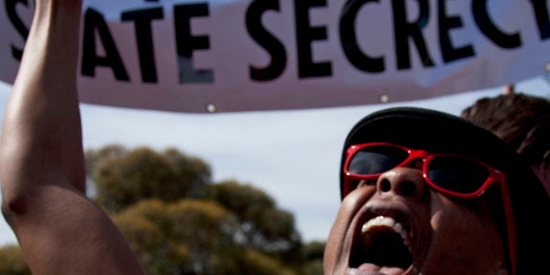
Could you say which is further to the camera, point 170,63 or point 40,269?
point 170,63

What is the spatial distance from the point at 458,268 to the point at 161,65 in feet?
6.56

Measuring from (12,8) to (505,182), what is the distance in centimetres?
205

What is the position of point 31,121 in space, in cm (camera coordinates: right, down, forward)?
(-39, -3, 158)

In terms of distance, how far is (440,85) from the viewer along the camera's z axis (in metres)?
3.26

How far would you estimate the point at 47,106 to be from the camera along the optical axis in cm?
158

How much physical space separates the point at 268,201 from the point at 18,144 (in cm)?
2850

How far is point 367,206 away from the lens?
1.57m

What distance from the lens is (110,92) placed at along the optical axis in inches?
130

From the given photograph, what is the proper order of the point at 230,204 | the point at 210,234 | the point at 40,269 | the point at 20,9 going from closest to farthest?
1. the point at 40,269
2. the point at 20,9
3. the point at 210,234
4. the point at 230,204

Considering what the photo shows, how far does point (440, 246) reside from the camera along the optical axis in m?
1.52

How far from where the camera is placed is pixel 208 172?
29788 millimetres

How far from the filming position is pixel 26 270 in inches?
897

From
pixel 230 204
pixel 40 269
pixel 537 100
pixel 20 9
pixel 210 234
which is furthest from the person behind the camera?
pixel 230 204

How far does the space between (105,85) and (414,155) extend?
1.87 m

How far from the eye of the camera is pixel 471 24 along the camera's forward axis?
3.29 m

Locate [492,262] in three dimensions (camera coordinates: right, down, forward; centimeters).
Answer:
(35, 20, 157)

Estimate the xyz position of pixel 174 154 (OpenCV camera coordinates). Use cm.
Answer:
(-303, 52, 2933)

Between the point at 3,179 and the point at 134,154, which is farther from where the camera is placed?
the point at 134,154

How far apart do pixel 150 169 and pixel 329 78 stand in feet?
81.7

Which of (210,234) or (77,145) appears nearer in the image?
(77,145)

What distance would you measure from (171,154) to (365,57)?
26.2 m

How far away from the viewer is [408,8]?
10.9 ft
